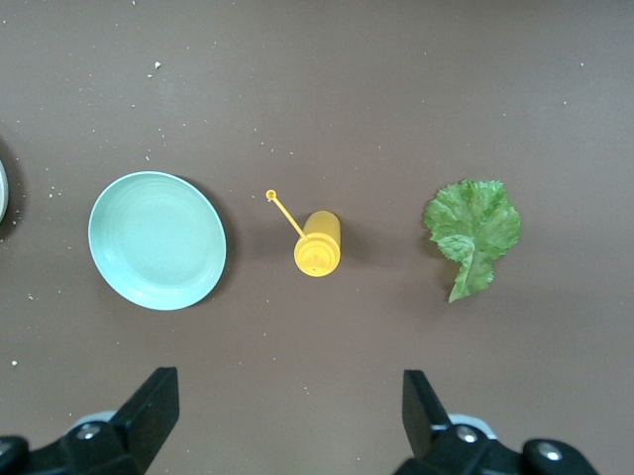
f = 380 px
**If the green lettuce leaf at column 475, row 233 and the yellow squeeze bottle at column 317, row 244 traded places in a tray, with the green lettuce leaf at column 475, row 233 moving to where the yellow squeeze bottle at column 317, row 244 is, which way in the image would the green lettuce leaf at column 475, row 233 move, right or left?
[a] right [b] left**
b

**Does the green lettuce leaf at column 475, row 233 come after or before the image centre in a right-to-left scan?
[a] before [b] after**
a

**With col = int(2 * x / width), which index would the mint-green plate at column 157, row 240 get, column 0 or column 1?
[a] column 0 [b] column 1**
a

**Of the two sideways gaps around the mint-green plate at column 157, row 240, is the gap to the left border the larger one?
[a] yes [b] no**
b

